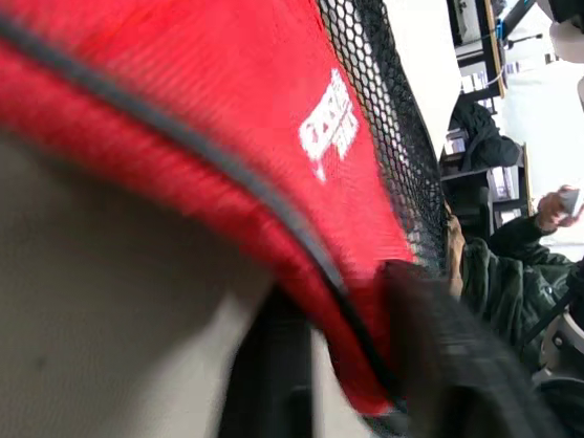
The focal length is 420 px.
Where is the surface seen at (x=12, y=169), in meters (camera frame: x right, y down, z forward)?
(-0.052, -0.009, 0.078)

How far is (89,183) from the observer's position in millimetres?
88

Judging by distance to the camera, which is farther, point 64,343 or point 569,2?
point 569,2

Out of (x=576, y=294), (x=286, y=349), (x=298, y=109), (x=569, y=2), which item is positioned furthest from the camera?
(x=576, y=294)

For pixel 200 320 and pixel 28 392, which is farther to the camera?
pixel 200 320

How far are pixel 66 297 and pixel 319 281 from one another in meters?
0.051

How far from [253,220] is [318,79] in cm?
6.0

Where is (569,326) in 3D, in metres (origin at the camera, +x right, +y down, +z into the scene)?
(0.161, 0.063, 0.231)

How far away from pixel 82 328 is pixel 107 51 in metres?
0.054

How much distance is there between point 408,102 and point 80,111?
172 millimetres

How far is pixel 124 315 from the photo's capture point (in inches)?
3.58

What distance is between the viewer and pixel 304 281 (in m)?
0.071

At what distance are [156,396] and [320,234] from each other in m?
0.057

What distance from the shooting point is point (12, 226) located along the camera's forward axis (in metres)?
0.077

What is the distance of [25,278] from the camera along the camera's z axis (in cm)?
7.8

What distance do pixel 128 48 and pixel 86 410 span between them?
2.81 inches

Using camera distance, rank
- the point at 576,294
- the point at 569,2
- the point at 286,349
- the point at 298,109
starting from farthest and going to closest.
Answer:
the point at 576,294 → the point at 569,2 → the point at 298,109 → the point at 286,349

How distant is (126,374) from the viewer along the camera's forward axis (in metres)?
0.091

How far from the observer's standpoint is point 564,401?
8.93 inches

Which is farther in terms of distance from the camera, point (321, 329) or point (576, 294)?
point (576, 294)

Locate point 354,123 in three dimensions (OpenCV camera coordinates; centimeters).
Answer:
(2.0, -3.0, 12.8)

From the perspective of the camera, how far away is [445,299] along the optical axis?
0.075 metres

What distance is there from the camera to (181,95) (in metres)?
0.074
